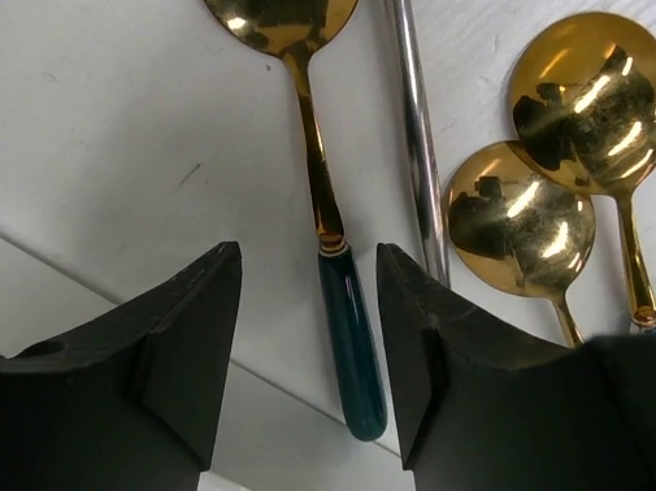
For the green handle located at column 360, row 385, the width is 14 mm.
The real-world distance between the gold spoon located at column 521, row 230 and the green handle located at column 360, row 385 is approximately 73 mm.
